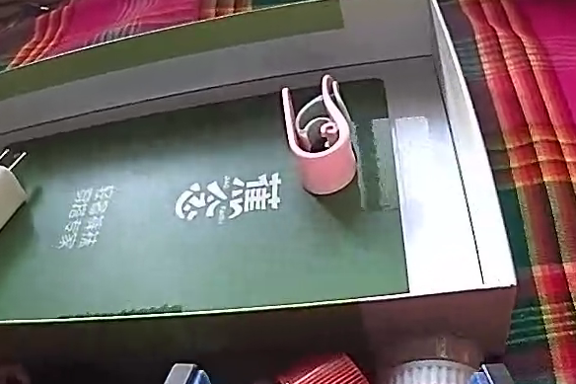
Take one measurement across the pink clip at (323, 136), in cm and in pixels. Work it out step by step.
True size: about 2.4 cm
Edge pixels: (289, 147), (351, 128)
Size in pixels = sqrt((351 - 289)^2 + (147 - 128)^2) = 65 px
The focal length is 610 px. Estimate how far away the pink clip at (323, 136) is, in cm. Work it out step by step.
Depth = focal length * true size / size in pixels = 610 * 2.4 / 65 = 22.5 cm
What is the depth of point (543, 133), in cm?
21.8
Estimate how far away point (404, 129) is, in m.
0.23
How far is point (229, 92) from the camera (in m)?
0.26
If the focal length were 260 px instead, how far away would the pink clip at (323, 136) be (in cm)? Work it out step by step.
Depth = focal length * true size / size in pixels = 260 * 2.4 / 65 = 9.6 cm
